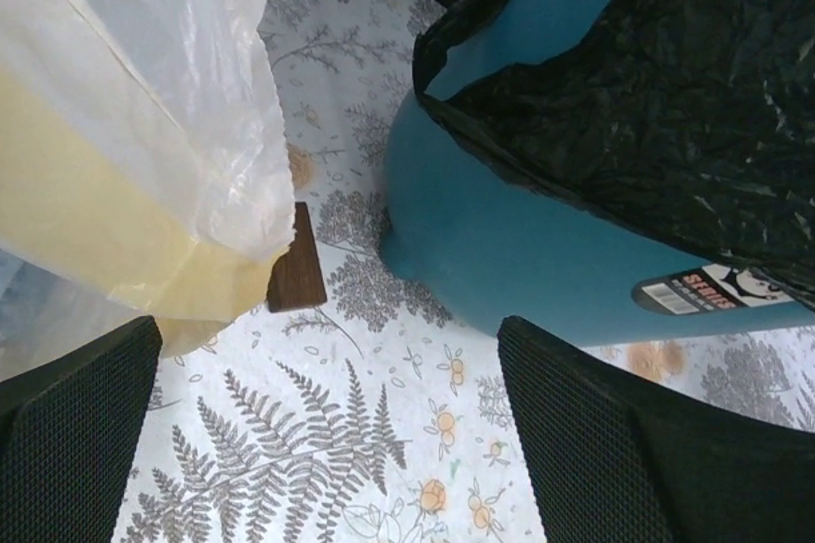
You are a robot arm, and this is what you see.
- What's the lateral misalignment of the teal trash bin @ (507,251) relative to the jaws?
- 8.2 cm right
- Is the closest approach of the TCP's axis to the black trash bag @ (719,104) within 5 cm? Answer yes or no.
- no
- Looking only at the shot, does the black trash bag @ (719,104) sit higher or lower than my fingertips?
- higher
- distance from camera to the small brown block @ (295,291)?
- 31.5 cm
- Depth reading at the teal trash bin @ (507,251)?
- 27.4 cm
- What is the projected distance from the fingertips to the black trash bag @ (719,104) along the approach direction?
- 6.0 cm
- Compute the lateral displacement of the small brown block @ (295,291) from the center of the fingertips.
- 2.2 cm left
